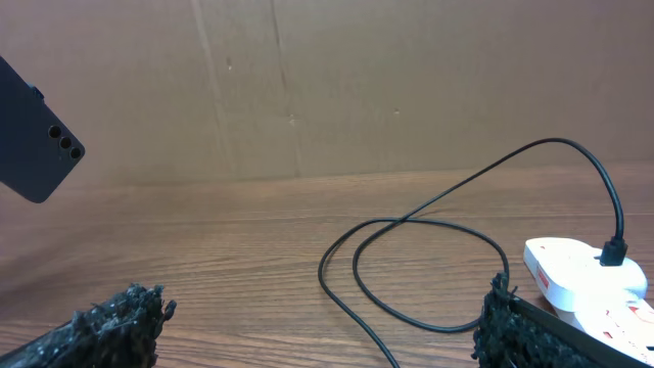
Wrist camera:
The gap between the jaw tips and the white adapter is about 280 mm.
